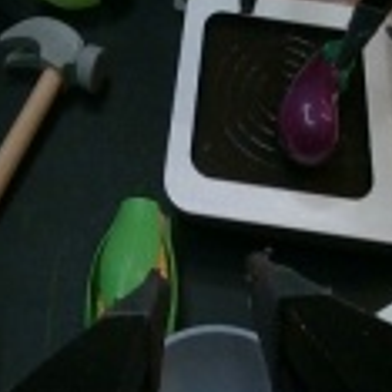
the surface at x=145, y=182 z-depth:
354 mm
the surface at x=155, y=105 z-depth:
383 mm
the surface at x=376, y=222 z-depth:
305 mm
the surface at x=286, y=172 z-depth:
320 mm
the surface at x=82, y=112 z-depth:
378 mm
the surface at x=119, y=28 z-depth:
417 mm
